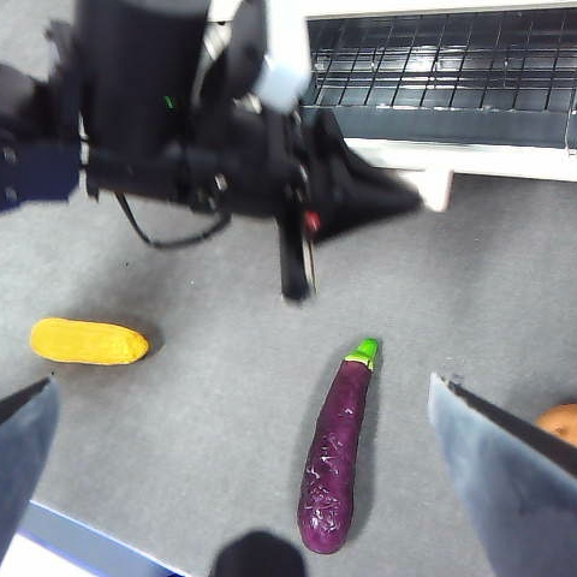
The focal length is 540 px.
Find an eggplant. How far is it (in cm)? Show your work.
Position in the image: (323, 513)
Edge pixels: (318, 552), (349, 354)
Span in pixels = √((349 − 318)² + (552 − 354)²) = 200 px
True span ≈ 15.0 cm
Depth = focal length × true span / span in pixels = 540 × 15.0 / 200 = 40.5 cm
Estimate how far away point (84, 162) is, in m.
0.286
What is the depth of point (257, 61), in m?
0.259
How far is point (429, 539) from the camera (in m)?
0.395
